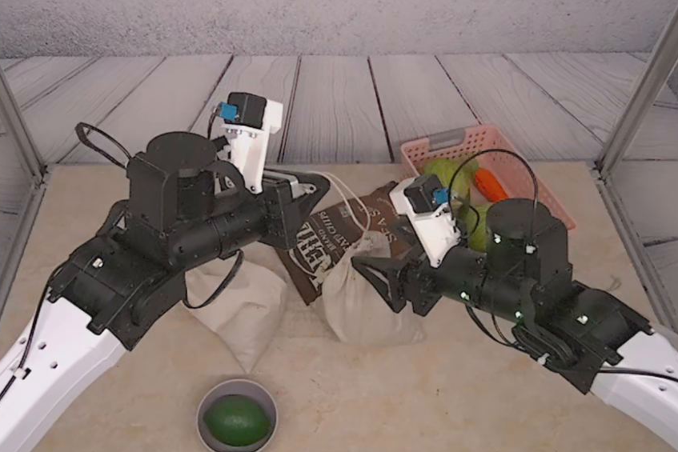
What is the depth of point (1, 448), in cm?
41.1
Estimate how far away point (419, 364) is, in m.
0.958
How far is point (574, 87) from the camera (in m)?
1.137
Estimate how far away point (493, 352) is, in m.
0.964
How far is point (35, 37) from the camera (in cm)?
105.0
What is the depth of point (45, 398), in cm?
43.0
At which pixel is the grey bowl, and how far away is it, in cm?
(240, 418), 82.7 cm
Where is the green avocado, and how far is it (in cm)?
(240, 420), 82.7 cm
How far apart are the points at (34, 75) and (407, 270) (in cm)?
82.9
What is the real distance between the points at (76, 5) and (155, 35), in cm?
13.6
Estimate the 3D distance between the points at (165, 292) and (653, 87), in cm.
101.4
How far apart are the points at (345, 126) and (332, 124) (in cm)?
2.6
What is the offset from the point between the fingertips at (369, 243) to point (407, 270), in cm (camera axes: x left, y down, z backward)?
-2.7, 2.3, 9.6
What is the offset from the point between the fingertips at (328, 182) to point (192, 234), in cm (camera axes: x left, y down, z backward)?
12.6, 5.0, 11.8
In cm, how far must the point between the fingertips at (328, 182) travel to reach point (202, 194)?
19.0
